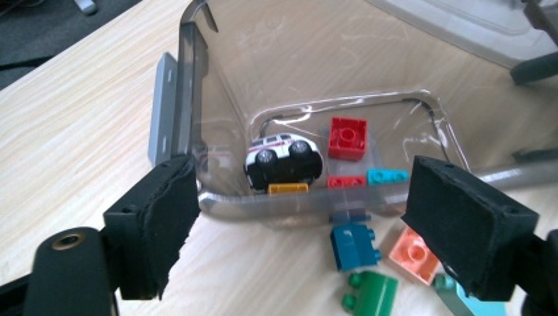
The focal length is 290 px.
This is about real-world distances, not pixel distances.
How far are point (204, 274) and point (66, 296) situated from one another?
206mm

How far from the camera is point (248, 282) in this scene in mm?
233

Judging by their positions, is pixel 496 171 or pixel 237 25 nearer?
pixel 496 171

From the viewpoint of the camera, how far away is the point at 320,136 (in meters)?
0.284

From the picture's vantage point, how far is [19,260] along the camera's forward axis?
0.257m

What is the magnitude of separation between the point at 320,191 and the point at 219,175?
0.255 feet

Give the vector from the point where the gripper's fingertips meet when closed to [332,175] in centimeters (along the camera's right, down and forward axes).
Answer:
(3.9, 0.9, 15.0)

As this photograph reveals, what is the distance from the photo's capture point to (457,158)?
0.263 metres

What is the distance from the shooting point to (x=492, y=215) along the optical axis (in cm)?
6.4

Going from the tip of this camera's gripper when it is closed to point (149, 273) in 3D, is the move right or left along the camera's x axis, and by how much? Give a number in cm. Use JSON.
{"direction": "left", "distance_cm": 4.0}

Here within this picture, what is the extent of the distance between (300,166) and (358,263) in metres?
0.083

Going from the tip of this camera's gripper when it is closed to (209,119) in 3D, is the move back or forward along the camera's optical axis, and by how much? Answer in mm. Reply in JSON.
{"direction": "forward", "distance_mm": 70}

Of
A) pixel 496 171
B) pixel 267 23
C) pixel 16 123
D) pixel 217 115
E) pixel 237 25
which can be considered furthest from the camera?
pixel 16 123

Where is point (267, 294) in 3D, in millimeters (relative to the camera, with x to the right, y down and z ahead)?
(-9, 109, 228)

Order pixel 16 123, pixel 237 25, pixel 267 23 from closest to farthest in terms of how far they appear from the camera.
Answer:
1. pixel 237 25
2. pixel 267 23
3. pixel 16 123

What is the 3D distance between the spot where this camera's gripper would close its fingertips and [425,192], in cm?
4.4

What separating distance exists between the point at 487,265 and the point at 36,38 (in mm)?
1845

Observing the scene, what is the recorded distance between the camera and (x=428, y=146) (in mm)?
270

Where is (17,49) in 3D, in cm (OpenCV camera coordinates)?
(-121.3, -50.6, 131.9)

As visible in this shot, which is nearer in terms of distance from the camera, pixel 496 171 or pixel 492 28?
pixel 496 171

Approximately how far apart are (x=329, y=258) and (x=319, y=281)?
0.064 feet

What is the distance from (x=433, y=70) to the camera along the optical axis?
0.307 m

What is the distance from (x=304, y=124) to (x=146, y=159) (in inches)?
6.48

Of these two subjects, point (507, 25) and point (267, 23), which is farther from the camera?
point (507, 25)

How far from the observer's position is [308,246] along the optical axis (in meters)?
0.241

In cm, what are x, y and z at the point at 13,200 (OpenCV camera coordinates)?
(-26.5, 4.2, 28.3)

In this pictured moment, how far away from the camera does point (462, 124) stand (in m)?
0.278
